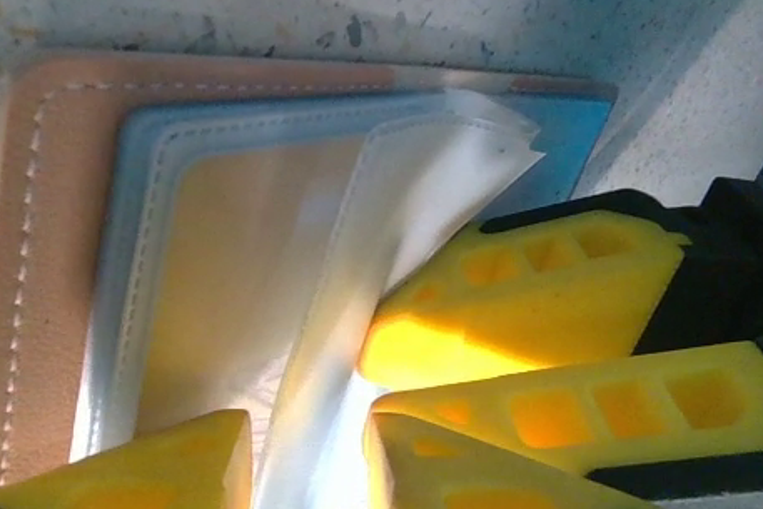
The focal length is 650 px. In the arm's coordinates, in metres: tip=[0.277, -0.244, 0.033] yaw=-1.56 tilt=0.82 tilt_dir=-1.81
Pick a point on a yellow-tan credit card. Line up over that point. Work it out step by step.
Yellow-tan credit card: pixel (226, 252)
Where the gripper would land: (238, 384)
Gap right in the image ~ 0.001 m
Gap up in the image ~ 0.027 m
Image right, in the arm's axes = (cos(yaw), sin(yaw)) = (cos(-1.56), sin(-1.56)) = (0.011, -1.000)
Image up, in the arm's axes = (-sin(yaw), cos(yaw)) = (1.000, 0.011)
Move = gap right * image right + gap up * image up = 0.001 * (0.011, -1.000) + 0.027 * (1.000, 0.011) = (0.027, -0.001) m
Goal = tip + move = (0.277, -0.244) + (0.027, -0.001) = (0.304, -0.245) m
Distance to move = sqrt(0.027**2 + (-0.001)**2) = 0.027 m
Lined up before moving (within 0.02 m)? 0.027 >= 0.02, so no
